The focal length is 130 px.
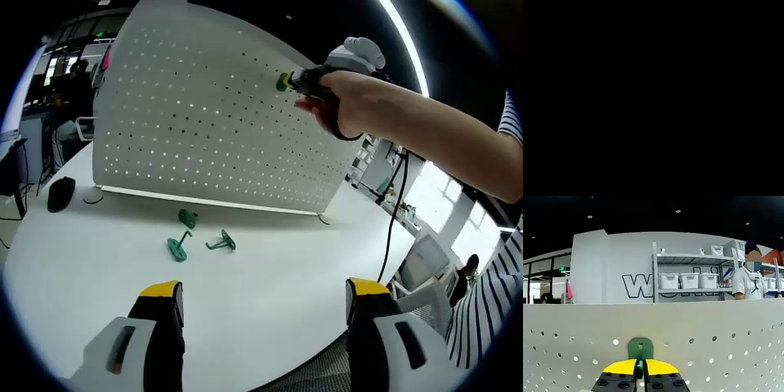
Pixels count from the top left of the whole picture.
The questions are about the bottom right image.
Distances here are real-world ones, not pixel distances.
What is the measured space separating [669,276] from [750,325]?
197.8 cm

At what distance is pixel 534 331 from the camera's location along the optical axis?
0.123 meters

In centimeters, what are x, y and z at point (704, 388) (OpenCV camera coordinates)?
(6.5, 11.2, 12.4)

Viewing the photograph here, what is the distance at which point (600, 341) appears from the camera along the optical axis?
12.4 cm

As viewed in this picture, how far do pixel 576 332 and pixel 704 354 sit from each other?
140 millimetres

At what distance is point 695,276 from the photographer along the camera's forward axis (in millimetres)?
2128

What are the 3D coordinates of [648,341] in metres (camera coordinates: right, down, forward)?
(-0.004, 0.046, 0.123)

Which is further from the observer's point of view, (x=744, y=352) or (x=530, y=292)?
(x=530, y=292)

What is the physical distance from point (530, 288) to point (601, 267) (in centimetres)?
277.0

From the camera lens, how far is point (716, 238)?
279.7 centimetres

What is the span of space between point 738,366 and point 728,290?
256.6 cm

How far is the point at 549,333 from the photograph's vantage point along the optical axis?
12.3 centimetres

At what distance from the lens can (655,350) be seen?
125 millimetres

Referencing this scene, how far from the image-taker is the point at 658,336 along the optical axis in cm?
12.5

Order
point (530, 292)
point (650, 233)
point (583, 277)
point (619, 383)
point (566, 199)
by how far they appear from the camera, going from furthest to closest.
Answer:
point (530, 292), point (650, 233), point (583, 277), point (566, 199), point (619, 383)

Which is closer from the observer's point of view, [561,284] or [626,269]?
[626,269]

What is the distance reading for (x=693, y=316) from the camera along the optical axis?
0.127m
